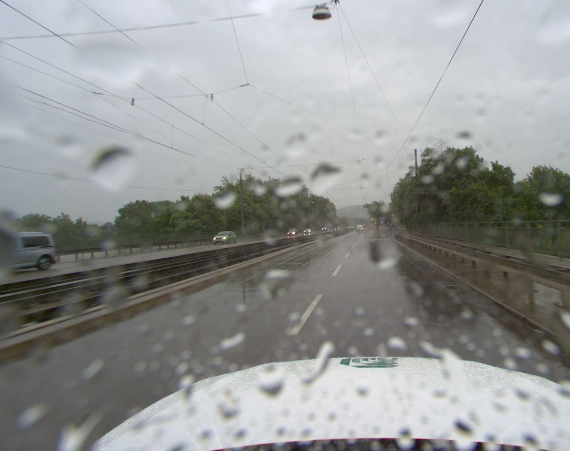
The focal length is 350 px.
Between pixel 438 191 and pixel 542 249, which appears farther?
pixel 438 191

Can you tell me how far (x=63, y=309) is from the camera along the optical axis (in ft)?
24.5

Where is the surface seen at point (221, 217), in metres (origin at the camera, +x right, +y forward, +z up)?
(-10.01, 63.87, 1.38)

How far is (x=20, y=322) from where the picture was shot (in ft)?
21.9

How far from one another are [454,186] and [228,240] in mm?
26265

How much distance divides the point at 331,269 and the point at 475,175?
32.5 metres

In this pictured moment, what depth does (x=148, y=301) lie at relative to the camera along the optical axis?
26.9 ft

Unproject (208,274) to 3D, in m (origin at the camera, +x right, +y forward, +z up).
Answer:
(-2.15, 11.43, -1.46)

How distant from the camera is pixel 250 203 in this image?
77783 millimetres

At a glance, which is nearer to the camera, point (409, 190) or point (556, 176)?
point (409, 190)

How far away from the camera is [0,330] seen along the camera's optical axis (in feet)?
21.4

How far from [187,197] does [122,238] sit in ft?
120

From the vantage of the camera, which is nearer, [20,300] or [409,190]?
[20,300]

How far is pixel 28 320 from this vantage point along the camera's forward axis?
686 centimetres

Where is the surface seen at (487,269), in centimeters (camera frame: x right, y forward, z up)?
(570, 901, -125)

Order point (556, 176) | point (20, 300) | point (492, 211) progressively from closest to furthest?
point (20, 300) < point (492, 211) < point (556, 176)

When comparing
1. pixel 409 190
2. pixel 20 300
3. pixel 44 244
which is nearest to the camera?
pixel 20 300

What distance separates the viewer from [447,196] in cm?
3672

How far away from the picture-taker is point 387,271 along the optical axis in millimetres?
10963

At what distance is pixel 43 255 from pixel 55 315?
46.8 ft

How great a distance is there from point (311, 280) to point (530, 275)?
5565 millimetres

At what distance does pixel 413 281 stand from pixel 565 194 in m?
60.2

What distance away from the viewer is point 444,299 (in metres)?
6.70
